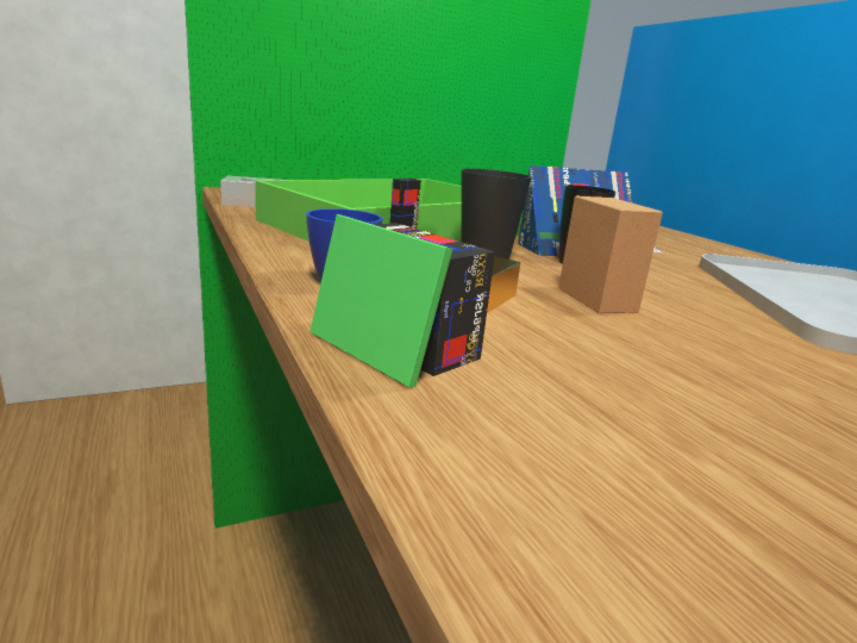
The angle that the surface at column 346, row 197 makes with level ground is 90 degrees.
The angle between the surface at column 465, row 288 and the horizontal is 90 degrees.
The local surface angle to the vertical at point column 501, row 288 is 0 degrees.
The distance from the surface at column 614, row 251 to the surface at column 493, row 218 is 5.9 in.
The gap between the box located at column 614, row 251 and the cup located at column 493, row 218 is 2.8 in.
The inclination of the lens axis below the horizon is 20 degrees.
